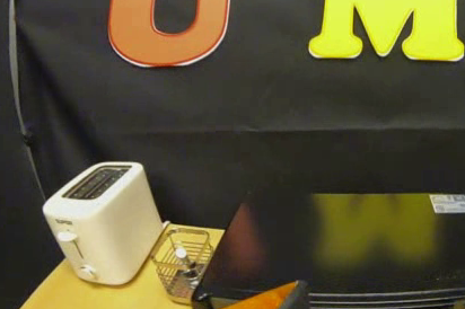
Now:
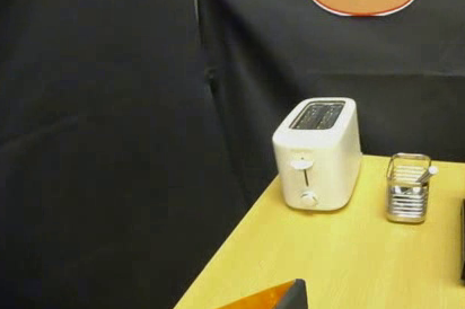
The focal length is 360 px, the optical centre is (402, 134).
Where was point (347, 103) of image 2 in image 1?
[133, 168]
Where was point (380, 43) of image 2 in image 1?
[185, 96]
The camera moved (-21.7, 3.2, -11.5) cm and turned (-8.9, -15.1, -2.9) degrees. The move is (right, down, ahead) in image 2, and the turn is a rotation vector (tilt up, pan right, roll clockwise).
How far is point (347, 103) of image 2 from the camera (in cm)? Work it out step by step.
In image 1: (133, 168)
Lens distortion: too large to triangulate
Estimated depth ≈ 74.5 cm
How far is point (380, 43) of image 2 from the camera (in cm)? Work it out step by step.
In image 1: (185, 96)
Lens distortion: too large to triangulate
Estimated depth ≈ 82.5 cm
